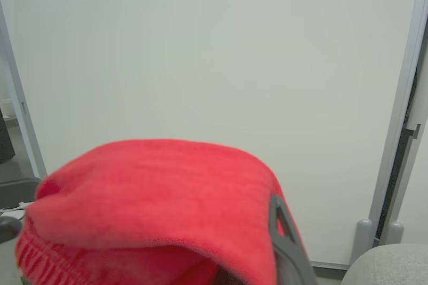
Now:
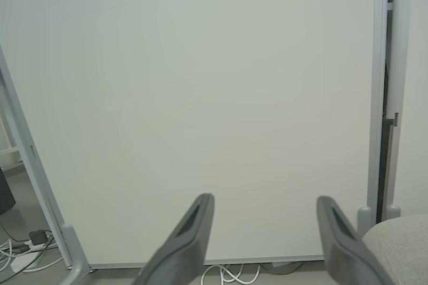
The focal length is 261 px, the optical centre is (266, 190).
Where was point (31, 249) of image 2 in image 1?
[20, 206]
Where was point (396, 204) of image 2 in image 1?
[399, 222]
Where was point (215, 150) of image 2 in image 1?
[214, 134]
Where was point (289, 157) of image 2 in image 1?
[293, 154]
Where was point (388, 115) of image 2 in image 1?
[409, 124]
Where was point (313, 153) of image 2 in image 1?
[320, 153]
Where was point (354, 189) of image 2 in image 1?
[357, 198]
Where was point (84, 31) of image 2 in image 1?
out of view
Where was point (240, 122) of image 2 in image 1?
[245, 108]
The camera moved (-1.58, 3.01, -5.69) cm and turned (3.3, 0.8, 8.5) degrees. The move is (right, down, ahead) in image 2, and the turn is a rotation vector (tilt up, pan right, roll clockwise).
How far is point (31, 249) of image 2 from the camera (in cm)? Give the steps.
Match in image 1: (20, 206)
Lens distortion: too large to triangulate
Estimated depth ≈ 117.8 cm
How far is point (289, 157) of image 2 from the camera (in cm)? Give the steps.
Match in image 1: (293, 154)
Lens distortion: small
Without the rotation = (293, 154) rotated by (-3.3, -0.8, -8.5) degrees = (285, 166)
Shift in y = 166 − 157 = 9 px, too small to triangulate
Estimated depth ≈ 72.2 cm
